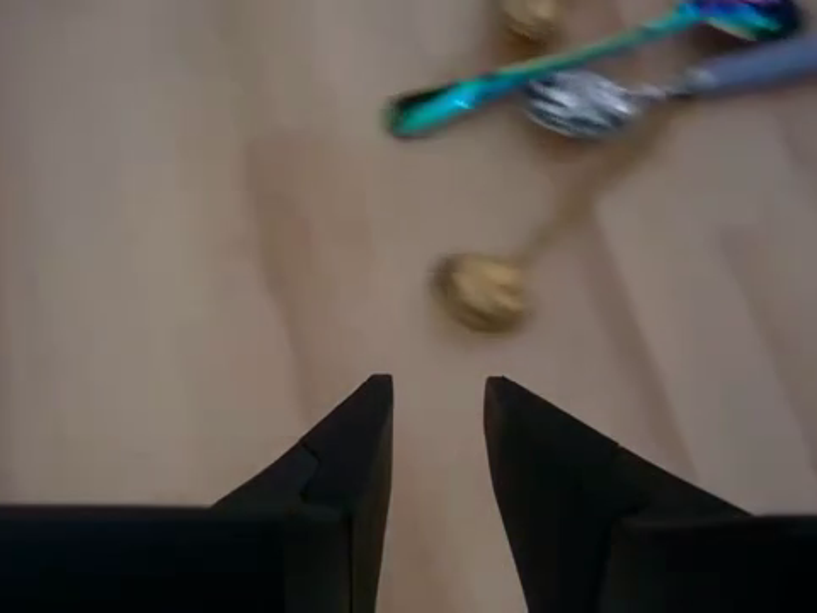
how far from the gold spoon @ 479,280 are the gripper tips right now
(a) 5 cm
(b) 11 cm
(b) 11 cm
Figure out the three-component gripper-frame offset to the lavender handle @ 788,60.
(a) left: 16 cm, then down: 8 cm, then forward: 16 cm
(b) right: 16 cm, then up: 8 cm, then forward: 16 cm
(c) left: 16 cm, then up: 8 cm, then forward: 16 cm
(d) right: 16 cm, then down: 8 cm, then forward: 16 cm
(b) right: 16 cm, then up: 8 cm, then forward: 16 cm
Where is the iridescent spoon @ 479,91 relative to my fingertips, in my own frame?
(a) left: 2 cm, then up: 6 cm, then forward: 16 cm
(b) right: 2 cm, then up: 6 cm, then forward: 16 cm
(c) left: 2 cm, then down: 6 cm, then forward: 16 cm
(d) right: 2 cm, then down: 6 cm, then forward: 16 cm
(b) right: 2 cm, then up: 6 cm, then forward: 16 cm
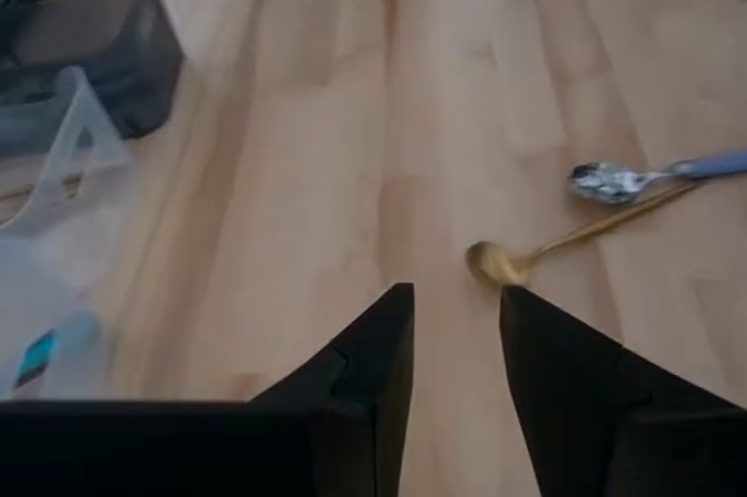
how far from the gold spoon @ 499,268 are the gripper tips right now
(a) 19 cm
(b) 9 cm
(a) 19 cm
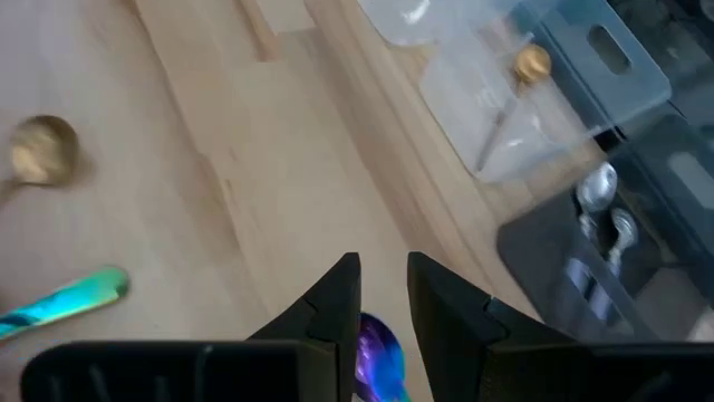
how far from the gold spoon @ 42,141 are the gripper tips right now
(a) 22 cm
(b) 13 cm
(a) 22 cm
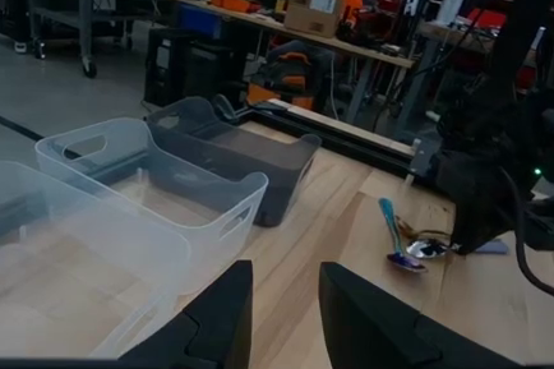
how far from the iridescent blue utensil @ 401,261 are the gripper tips right now
(a) 39 cm
(b) 65 cm
(c) 110 cm
(a) 39 cm
